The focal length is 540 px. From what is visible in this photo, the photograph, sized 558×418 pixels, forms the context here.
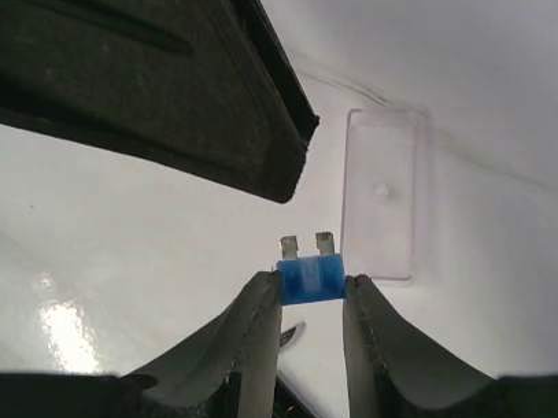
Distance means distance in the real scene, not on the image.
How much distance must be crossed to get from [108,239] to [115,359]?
0.068 meters

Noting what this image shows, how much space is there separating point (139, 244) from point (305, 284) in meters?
0.187

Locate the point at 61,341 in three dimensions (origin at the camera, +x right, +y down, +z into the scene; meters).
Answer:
(-0.120, 0.074, 0.306)

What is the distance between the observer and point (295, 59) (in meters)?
0.332

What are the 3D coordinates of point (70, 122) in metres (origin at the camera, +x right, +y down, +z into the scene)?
(-0.044, -0.018, 0.119)

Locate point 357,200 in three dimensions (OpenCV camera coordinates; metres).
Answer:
(0.044, -0.005, 0.300)

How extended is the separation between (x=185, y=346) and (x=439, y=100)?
25.6 centimetres

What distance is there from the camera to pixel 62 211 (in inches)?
12.94

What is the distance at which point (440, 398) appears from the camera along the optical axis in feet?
0.214

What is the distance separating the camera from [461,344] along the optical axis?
0.269 meters

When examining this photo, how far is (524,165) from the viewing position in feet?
0.949

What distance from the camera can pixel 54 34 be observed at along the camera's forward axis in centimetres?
11.2

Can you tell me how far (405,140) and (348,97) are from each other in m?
0.043

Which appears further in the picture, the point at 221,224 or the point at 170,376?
the point at 221,224

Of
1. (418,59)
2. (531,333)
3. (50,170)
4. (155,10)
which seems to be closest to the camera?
(155,10)

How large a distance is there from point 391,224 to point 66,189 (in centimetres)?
19.4

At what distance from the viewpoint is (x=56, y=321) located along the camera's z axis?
0.310 meters

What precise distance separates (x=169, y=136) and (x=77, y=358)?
225 millimetres

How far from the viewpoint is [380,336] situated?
0.310 ft

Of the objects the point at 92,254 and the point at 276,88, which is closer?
the point at 276,88

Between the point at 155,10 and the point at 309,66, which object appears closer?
the point at 155,10

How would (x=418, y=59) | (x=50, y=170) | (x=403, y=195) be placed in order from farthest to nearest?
(x=50, y=170)
(x=418, y=59)
(x=403, y=195)

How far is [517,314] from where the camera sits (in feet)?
0.881
